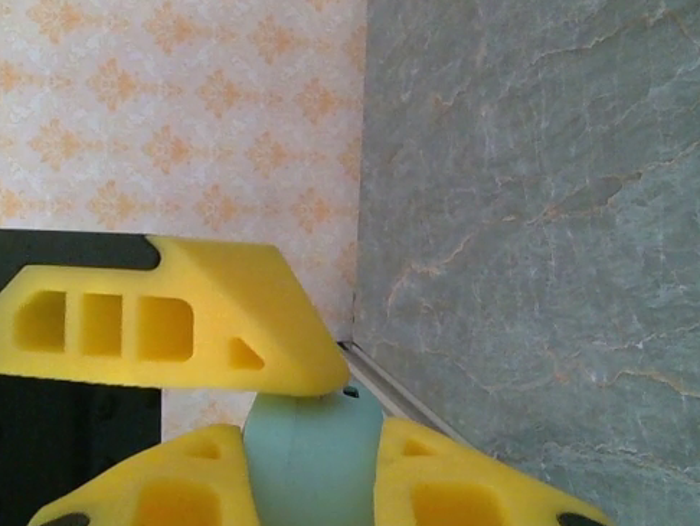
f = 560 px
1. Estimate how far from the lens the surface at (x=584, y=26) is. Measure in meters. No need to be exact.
0.33
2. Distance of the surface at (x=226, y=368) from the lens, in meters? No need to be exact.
0.09
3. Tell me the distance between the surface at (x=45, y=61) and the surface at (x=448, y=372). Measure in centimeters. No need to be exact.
55
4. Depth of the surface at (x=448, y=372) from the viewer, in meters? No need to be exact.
0.48
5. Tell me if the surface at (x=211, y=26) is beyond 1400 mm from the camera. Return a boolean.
False
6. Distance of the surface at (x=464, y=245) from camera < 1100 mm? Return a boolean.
True
